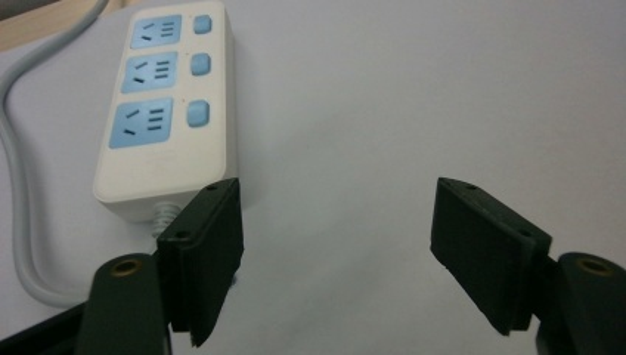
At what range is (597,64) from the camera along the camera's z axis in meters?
0.239

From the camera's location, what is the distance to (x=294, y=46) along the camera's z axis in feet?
0.848

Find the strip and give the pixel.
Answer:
(166, 111)

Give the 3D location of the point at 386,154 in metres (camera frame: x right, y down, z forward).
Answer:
(0.047, -0.014, 0.203)

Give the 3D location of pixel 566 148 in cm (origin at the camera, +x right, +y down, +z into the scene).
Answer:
(16.1, -1.8, 20.1)

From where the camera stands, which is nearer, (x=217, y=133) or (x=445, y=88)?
(x=217, y=133)

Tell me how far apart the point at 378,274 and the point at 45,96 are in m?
0.271

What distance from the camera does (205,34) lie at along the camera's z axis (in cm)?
22.2

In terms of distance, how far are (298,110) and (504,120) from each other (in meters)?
0.139

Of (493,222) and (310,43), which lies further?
(310,43)

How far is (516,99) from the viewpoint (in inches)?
8.77

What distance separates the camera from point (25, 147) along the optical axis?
0.708ft

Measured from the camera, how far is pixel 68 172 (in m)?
0.204

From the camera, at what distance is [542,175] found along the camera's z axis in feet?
0.627

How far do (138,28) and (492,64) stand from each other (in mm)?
264

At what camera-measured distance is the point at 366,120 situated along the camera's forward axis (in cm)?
21.7

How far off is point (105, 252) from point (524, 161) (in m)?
0.253

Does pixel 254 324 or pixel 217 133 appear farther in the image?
pixel 217 133
